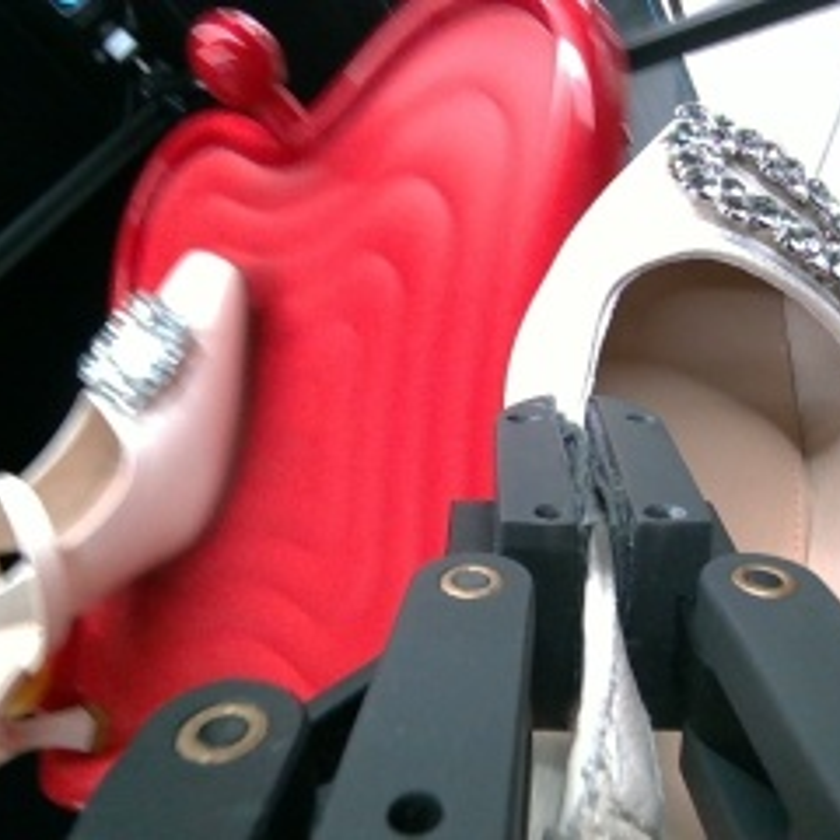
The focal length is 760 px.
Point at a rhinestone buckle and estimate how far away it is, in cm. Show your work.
Location: (131, 358)
Endpoints: (105, 400), (170, 309)
Apparent span = √((170 − 105)² + (400 − 309)²) = 112 px
Real span ≈ 4.1 cm
Distance from the camera = focal length × real span / apparent span = 760 × 4.1 / 112 = 27.8 cm
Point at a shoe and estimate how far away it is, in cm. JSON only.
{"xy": [705, 288], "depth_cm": 16.4}
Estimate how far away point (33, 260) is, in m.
1.109
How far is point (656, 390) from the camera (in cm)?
16.7
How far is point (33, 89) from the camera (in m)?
1.105
